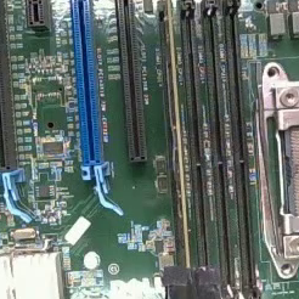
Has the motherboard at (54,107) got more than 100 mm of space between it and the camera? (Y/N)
Y.
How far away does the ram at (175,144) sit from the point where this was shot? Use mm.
226
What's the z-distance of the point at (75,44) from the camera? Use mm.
216
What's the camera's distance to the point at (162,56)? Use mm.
225
